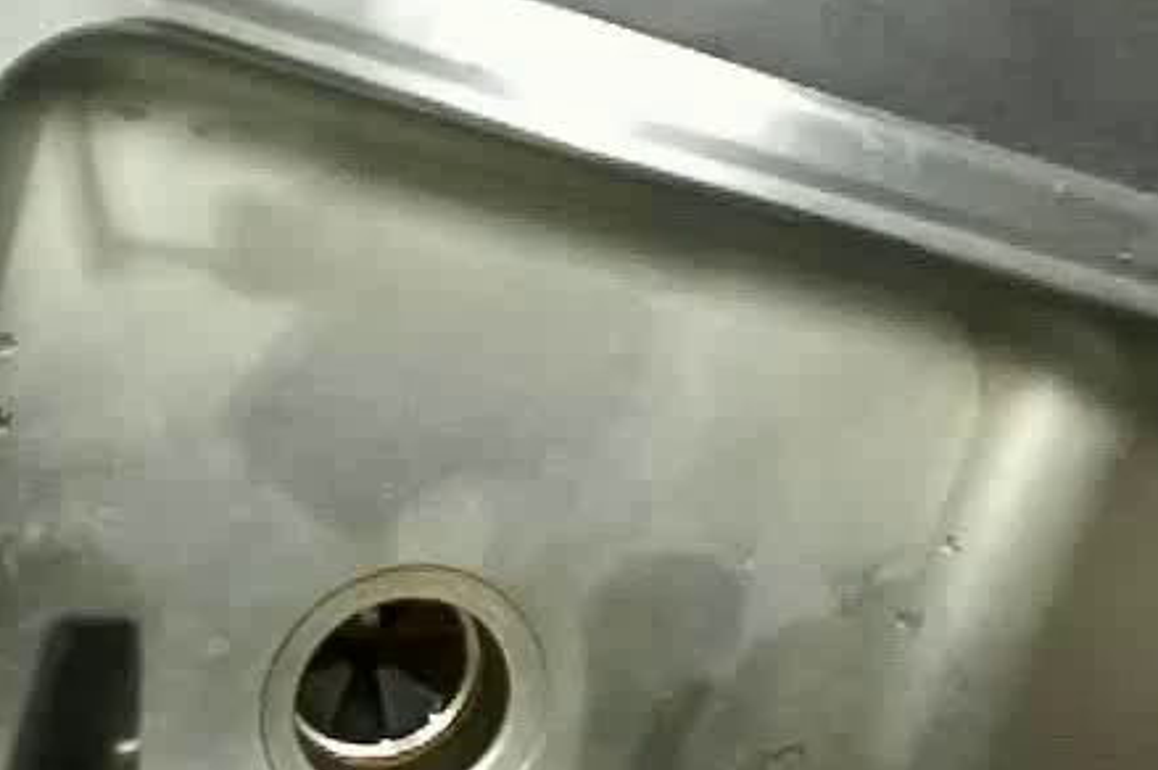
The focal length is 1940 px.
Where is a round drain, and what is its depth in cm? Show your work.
Position in the image: (402, 734)
Opposite edges: (267, 705), (518, 705)
Apparent span = 518 - 267 = 251 px
Physical span: about 10.5 cm
Depth = focal length * physical span / apparent span = 1940 * 10.5 / 251 = 81.2 cm
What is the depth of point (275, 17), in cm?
51.7
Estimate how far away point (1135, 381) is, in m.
0.753
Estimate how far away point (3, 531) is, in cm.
68.6
